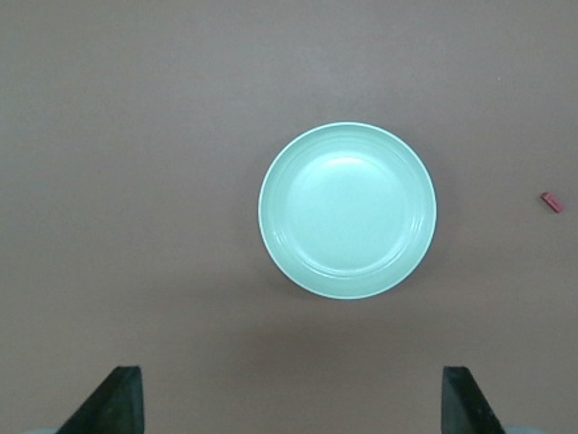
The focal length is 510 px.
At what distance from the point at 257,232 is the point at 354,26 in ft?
0.86

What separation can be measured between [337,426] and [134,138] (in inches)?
16.35

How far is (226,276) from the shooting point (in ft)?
1.99

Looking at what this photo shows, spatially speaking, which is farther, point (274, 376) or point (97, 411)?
point (274, 376)

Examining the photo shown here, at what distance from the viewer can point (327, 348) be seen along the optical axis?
23.92 inches

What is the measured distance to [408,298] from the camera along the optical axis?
59.5cm

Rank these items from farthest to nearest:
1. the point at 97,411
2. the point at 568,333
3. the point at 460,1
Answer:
the point at 568,333, the point at 460,1, the point at 97,411

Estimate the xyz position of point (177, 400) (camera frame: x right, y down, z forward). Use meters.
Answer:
(-0.131, 0.217, 0.627)

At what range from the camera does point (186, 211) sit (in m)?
0.60

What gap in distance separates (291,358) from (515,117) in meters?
0.39

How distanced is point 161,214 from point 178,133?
0.10 m

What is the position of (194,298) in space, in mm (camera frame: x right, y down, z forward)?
(-109, 94, 611)

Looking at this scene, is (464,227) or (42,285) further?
(42,285)

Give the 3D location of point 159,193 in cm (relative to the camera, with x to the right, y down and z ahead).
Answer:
(-14.9, -2.8, 59.9)

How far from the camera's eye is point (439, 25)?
55.6cm

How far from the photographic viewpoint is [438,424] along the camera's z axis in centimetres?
61.0

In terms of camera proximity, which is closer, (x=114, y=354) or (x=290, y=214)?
(x=290, y=214)

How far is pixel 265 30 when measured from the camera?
569 mm

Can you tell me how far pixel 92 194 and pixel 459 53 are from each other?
1.488 ft

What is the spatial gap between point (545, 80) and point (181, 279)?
0.48 meters

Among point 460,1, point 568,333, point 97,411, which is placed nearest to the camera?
point 97,411

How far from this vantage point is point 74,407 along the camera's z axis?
2.085ft

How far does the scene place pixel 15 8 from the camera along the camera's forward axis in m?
0.58
